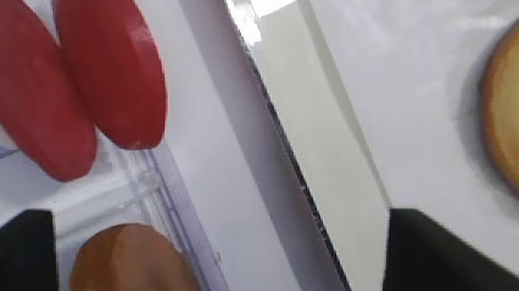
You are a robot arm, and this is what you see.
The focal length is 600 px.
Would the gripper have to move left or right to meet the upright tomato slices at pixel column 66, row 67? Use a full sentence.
To grasp the upright tomato slices at pixel column 66, row 67, the jaws have to slide left.
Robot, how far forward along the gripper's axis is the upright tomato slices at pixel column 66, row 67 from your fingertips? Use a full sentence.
Only counting the approach direction, the upright tomato slices at pixel column 66, row 67 is forward of the fingertip plane by 15.2 cm.
